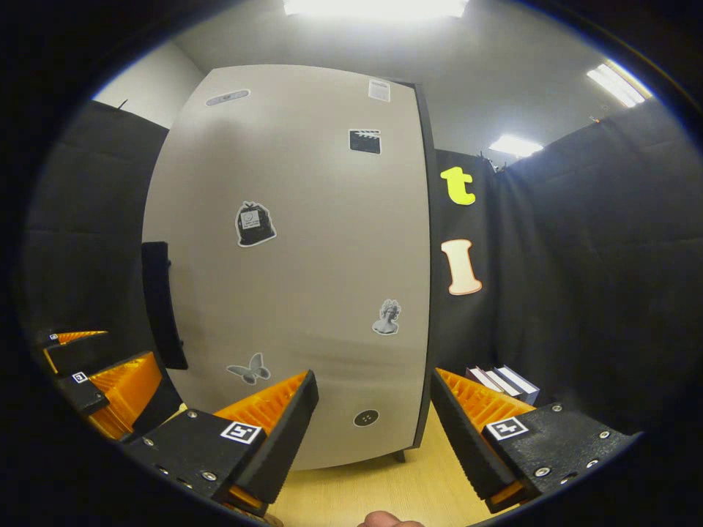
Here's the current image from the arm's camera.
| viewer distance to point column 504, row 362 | 81.2 centimeters. |
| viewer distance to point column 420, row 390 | 31.6 centimeters. |
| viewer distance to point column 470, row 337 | 89.8 centimeters. |
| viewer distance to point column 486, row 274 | 99.3 centimeters. |
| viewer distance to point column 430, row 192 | 31.3 centimeters. |
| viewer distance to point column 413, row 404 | 31.4 centimeters. |
